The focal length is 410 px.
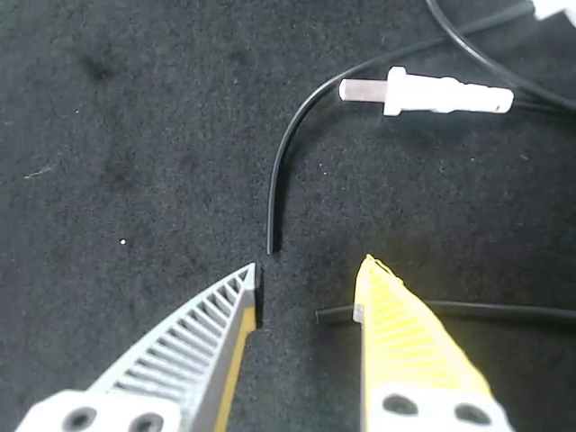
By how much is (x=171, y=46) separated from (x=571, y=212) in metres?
0.166

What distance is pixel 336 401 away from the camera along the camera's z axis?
0.139 m

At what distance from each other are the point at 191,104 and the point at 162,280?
74 millimetres

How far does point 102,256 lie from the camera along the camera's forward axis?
0.173m

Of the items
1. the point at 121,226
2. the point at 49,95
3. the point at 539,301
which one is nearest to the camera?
the point at 539,301

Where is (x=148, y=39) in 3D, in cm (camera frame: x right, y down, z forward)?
(-5.9, -7.7, 18.6)

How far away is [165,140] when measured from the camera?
17.4 cm

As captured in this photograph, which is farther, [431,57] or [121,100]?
[121,100]

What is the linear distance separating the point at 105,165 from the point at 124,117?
23 mm

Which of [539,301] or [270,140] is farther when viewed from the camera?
[270,140]

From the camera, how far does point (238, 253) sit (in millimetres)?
157

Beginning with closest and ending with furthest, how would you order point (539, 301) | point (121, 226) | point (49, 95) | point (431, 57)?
point (539, 301) → point (431, 57) → point (121, 226) → point (49, 95)

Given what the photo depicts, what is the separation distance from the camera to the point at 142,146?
17.7 centimetres

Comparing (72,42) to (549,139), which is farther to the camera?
(72,42)

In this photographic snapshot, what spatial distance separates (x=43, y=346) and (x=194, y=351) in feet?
0.385

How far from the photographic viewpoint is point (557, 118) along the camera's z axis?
0.443 ft

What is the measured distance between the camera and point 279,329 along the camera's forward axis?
0.148 meters

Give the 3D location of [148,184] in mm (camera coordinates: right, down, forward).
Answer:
(-54, -11, 173)

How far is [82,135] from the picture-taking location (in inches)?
7.37

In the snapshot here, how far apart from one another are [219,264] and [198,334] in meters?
0.061

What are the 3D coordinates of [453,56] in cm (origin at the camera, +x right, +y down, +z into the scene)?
(6.3, -5.5, 14.7)

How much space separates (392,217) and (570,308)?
5.9 cm

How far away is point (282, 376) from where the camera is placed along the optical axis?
0.474 ft
